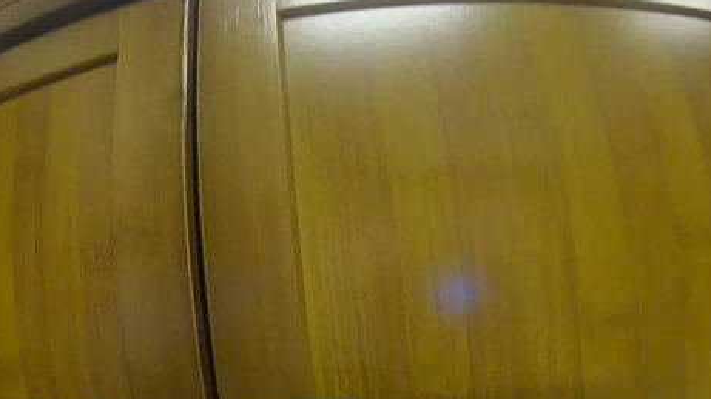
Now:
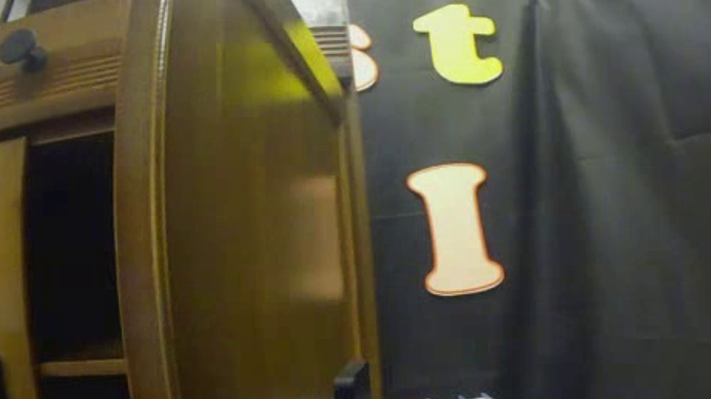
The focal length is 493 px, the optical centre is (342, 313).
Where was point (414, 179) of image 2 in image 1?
hidden
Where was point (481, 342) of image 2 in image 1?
hidden
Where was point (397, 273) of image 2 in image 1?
hidden
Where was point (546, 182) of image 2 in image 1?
out of view
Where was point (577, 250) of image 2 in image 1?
out of view
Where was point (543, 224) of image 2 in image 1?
out of view
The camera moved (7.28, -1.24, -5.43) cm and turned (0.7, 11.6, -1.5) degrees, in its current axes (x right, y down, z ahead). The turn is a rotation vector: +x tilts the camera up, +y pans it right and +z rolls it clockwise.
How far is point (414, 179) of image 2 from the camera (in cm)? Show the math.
Match in image 1: hidden, so can't triangulate
Depth ≈ 104.0 cm
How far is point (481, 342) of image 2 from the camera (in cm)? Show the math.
Match in image 1: hidden, so can't triangulate
Depth ≈ 104.7 cm
